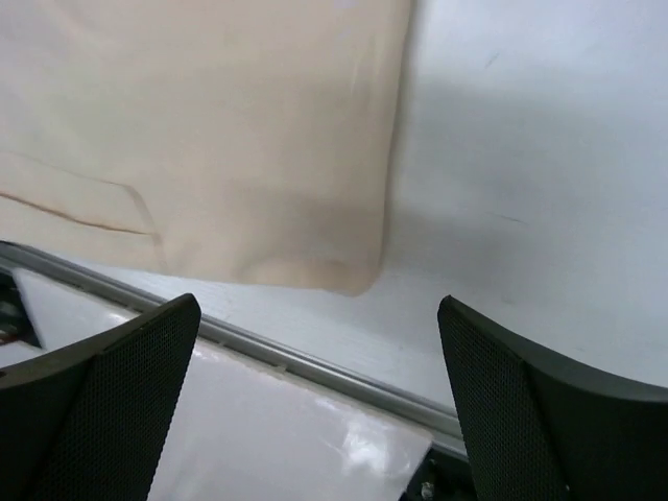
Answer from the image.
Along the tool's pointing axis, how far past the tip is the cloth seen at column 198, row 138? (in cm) 9.1 centimeters
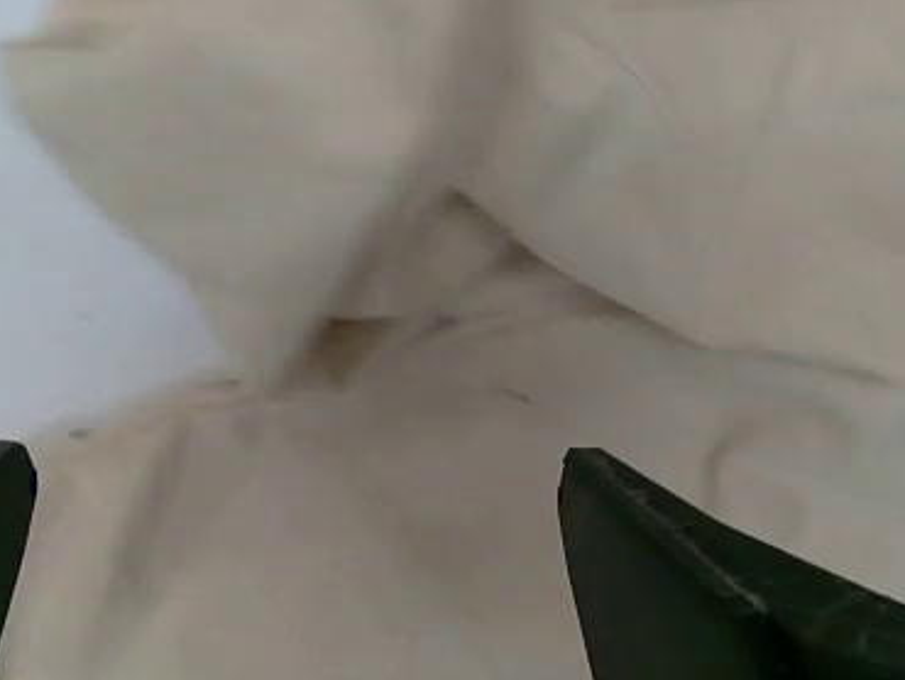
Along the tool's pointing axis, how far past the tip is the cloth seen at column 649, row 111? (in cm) 15.4 centimeters
